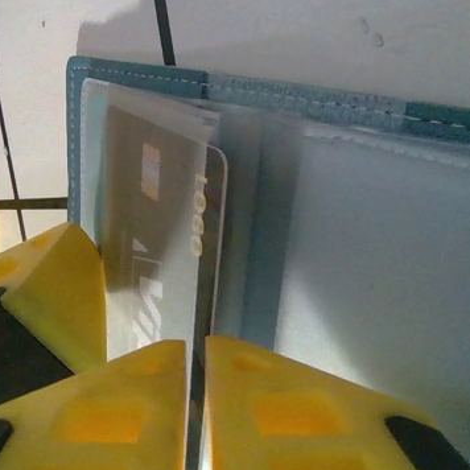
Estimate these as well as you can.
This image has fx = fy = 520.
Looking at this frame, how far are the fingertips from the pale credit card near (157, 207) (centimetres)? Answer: 3.7
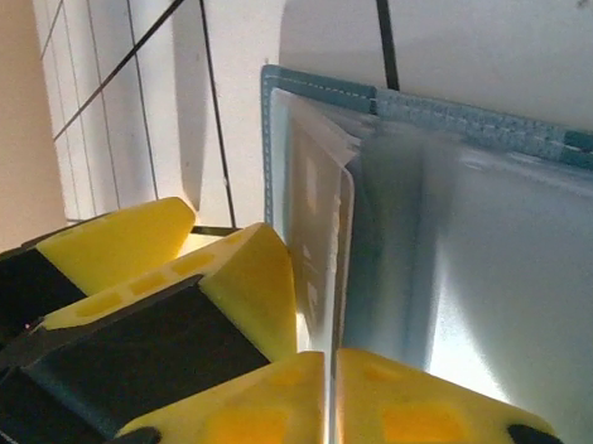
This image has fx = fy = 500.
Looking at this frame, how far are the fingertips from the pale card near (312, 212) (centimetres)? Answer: 4.3
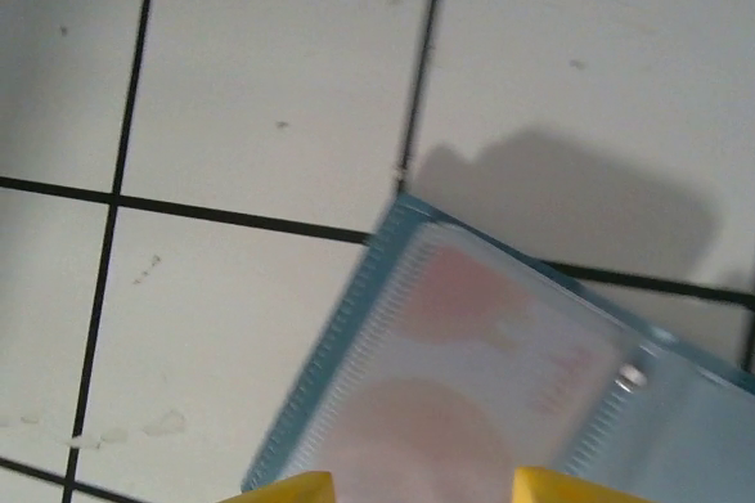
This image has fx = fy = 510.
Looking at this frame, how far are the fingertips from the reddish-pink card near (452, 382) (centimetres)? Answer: 5.0
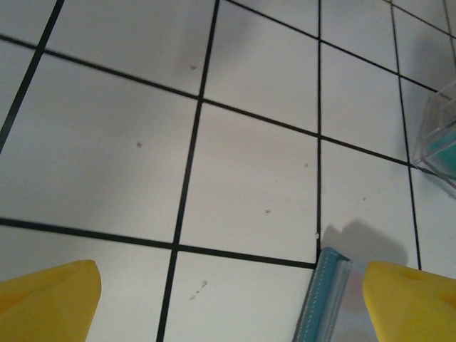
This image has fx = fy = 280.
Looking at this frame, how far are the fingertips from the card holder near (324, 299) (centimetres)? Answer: 11.9
